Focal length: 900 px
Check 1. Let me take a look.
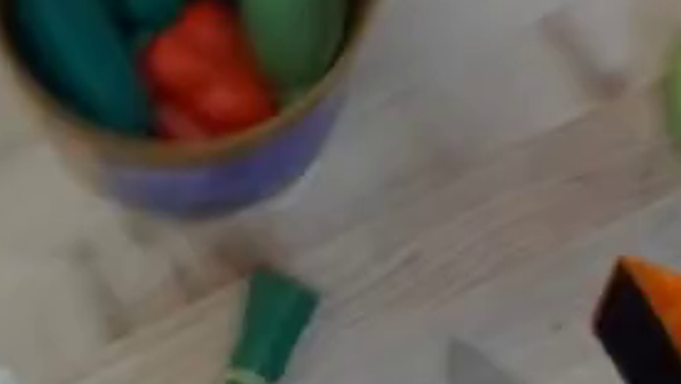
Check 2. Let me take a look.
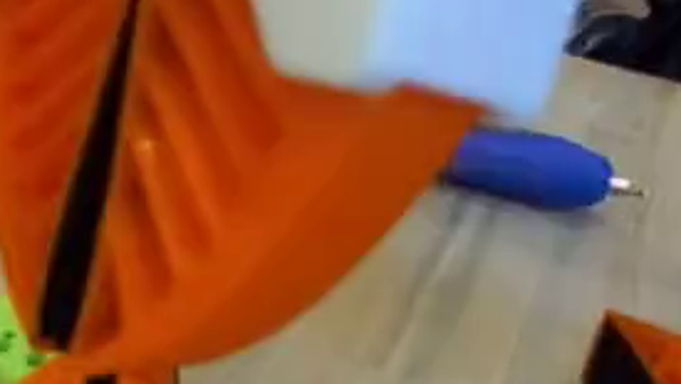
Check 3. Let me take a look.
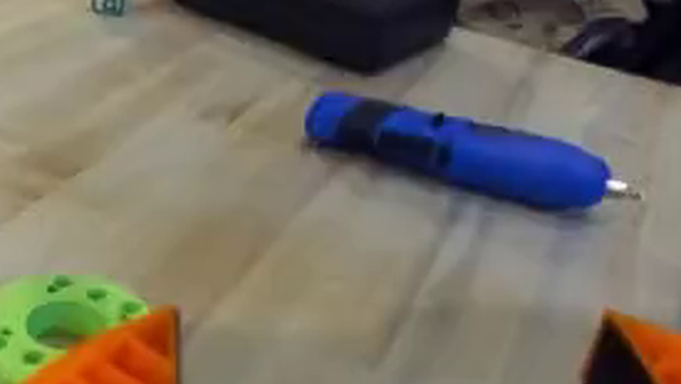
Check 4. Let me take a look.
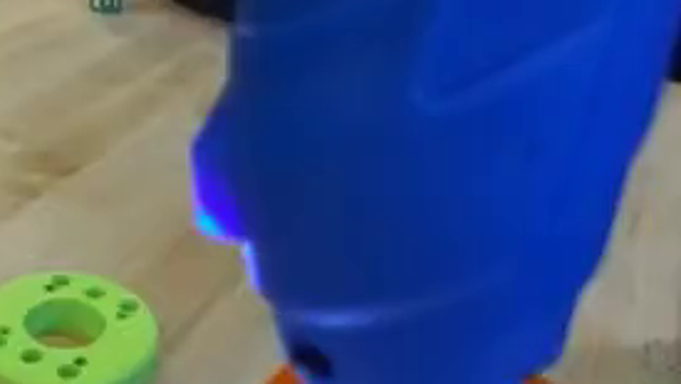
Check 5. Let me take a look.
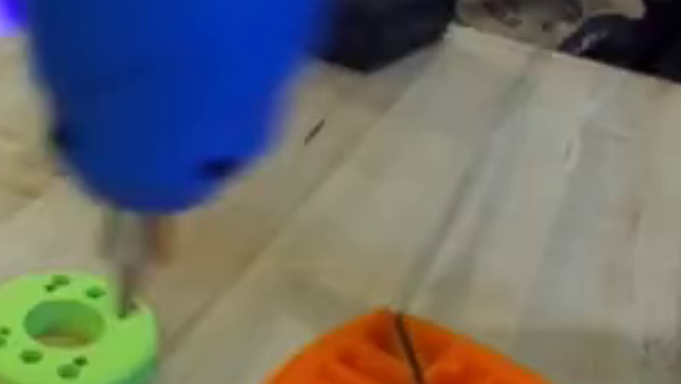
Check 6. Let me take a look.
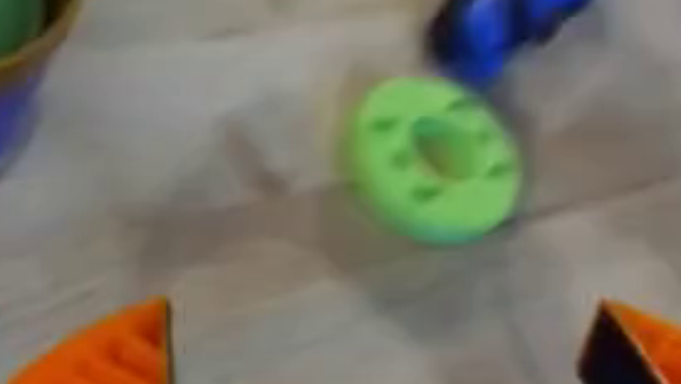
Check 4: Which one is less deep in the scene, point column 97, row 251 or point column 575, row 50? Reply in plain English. The nearer to the camera, of point column 97, row 251 and point column 575, row 50, is point column 575, row 50.
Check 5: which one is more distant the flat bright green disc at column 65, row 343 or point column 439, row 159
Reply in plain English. Comparing point column 439, row 159 and the flat bright green disc at column 65, row 343, the more distant object is point column 439, row 159.
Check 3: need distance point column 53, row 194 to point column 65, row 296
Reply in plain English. Point column 65, row 296 lies at a distance from point column 53, row 194 of about 13.3 cm.
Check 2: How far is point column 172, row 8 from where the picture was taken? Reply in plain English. The distance from the camera to point column 172, row 8 is 12.4 cm.
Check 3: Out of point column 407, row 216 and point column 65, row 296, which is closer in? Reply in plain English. Depth-wise, of point column 407, row 216 and point column 65, row 296, the nearer is point column 65, row 296.
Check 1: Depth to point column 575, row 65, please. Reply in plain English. Point column 575, row 65 sits 44.1 cm from the camera.
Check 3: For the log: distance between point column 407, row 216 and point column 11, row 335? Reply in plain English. The distance separating point column 407, row 216 and point column 11, row 335 is roughly 29.6 cm.
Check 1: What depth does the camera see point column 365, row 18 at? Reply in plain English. The distance between the lens and point column 365, row 18 is 33.5 cm.
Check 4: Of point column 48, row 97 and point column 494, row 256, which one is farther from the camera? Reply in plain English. Between point column 494, row 256 and point column 48, row 97, the more distant from the lens is point column 48, row 97.
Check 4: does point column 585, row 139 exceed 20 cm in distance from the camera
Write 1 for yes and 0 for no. 0
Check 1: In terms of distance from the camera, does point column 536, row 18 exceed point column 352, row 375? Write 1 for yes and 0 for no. 1
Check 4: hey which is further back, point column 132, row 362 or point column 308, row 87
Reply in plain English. Depth comparison of point column 132, row 362 and point column 308, row 87: the farther is point column 132, row 362.
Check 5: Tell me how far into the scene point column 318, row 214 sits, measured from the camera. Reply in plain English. Point column 318, row 214 is at a depth of 58.3 cm.
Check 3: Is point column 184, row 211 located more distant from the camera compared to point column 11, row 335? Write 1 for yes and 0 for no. 1
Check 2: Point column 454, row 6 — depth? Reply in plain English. The range from the camera to point column 454, row 6 is 10.2 cm.
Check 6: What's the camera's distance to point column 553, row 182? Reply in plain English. The estimated depth of point column 553, row 182 from the camera is 52.3 cm.
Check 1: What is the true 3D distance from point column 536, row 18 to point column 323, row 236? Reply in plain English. Point column 323, row 236 lies at a distance from point column 536, row 18 of about 14.5 cm.
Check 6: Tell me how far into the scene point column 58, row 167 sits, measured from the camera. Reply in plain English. The z-distance from the camera to point column 58, row 167 is 37.5 cm.
